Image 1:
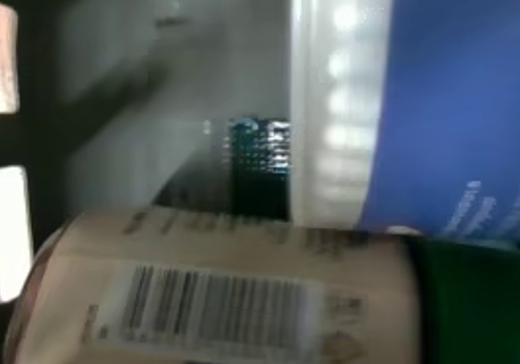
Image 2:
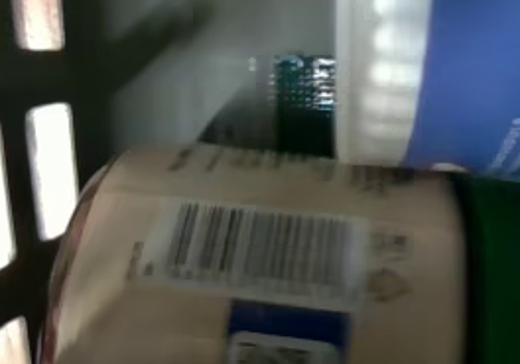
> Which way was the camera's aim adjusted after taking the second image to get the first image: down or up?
up
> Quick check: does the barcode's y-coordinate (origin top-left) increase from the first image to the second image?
no
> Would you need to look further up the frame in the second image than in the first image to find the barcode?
yes
